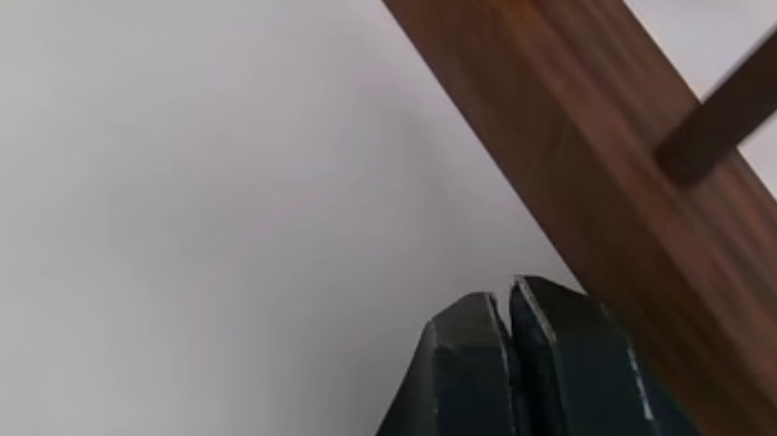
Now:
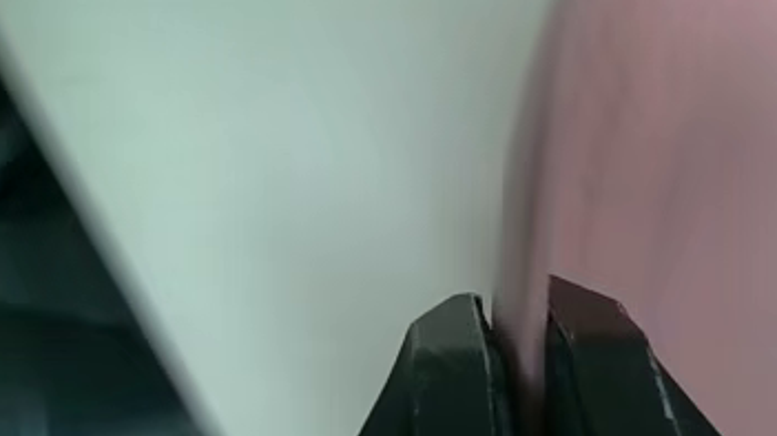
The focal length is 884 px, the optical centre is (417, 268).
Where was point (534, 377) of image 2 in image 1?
on the gripper
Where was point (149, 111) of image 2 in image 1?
out of view
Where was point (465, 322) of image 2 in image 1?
on the gripper
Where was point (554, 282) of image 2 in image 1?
on the gripper
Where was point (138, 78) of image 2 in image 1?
out of view
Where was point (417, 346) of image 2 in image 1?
on the gripper
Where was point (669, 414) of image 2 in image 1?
on the gripper
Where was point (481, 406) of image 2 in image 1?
on the gripper
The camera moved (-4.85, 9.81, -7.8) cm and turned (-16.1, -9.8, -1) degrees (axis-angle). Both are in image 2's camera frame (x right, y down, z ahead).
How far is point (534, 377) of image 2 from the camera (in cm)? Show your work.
Same point in image 1: it moves with the camera, so can't triangulate
Depth ≈ 7.9 cm
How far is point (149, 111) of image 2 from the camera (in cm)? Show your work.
Same point in image 1: out of view, so can't triangulate
Depth ≈ 16.0 cm
